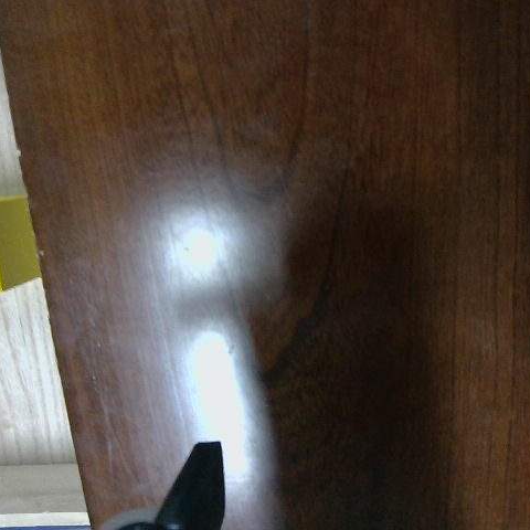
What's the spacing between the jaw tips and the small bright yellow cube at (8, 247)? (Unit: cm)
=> Roughly 24.0 centimeters.
